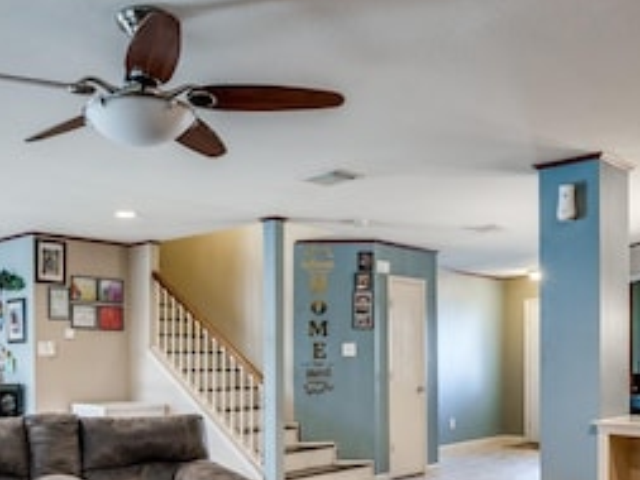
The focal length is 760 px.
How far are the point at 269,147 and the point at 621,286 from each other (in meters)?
2.30

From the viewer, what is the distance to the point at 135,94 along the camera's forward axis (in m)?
2.34

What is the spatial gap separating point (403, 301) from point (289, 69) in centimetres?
538

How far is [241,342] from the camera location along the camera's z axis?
8163 mm

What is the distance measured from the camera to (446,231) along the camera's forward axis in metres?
7.34

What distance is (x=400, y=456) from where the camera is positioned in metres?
7.85

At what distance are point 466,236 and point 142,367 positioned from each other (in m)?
3.34

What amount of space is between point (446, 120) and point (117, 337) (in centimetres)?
442

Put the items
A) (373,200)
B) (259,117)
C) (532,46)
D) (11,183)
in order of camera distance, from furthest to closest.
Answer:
(373,200) → (11,183) → (259,117) → (532,46)

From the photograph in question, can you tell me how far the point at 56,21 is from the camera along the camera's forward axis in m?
2.52

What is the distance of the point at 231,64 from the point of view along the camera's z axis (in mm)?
2993

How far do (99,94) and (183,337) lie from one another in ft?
16.7

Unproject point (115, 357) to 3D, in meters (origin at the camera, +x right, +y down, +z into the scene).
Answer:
(-2.03, 1.15, 7.16)

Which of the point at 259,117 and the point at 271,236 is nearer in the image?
the point at 259,117

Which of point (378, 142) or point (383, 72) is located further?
point (378, 142)

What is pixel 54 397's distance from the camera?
6.55 meters

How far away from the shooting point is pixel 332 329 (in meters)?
7.59

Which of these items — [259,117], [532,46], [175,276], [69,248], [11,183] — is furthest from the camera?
[175,276]

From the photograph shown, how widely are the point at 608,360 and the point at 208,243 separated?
471cm

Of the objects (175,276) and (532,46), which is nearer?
(532,46)

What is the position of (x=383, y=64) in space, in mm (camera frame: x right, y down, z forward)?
(213, -660, 3161)

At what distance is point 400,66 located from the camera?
3207mm

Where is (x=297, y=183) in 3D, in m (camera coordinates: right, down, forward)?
(-0.18, -0.36, 5.14)
